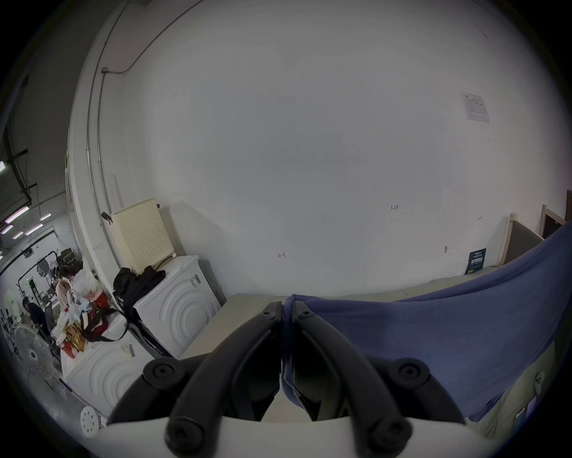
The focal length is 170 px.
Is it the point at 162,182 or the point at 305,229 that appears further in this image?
the point at 162,182

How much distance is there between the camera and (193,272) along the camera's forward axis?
1.023 m

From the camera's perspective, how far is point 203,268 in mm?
1286

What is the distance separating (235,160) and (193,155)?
34.7 cm

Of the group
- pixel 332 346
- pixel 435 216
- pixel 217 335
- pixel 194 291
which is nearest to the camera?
pixel 332 346

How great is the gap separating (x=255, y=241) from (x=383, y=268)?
0.771 m

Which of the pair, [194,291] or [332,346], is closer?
[332,346]

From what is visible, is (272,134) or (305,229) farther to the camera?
(305,229)

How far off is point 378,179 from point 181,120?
4.186ft

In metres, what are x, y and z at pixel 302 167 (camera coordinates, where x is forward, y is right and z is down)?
(0.783, 0.079, -0.301)

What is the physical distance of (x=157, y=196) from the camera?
1.175 m

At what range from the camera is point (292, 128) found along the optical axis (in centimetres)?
72.3

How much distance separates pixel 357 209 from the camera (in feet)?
2.542

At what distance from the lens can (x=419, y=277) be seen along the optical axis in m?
0.775

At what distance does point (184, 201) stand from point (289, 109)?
937mm

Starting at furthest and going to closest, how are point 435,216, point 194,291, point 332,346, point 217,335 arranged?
point 194,291, point 217,335, point 435,216, point 332,346

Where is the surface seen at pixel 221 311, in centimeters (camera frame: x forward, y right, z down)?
(97.3, -42.1, 53.6)

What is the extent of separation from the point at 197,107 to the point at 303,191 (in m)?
0.889

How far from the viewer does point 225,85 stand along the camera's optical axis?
705 millimetres

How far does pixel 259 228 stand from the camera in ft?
3.215

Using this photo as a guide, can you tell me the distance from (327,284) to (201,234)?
36.90 inches

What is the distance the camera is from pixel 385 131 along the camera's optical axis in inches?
23.62

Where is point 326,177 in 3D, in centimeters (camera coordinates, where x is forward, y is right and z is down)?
(76.8, 19.1, -24.8)
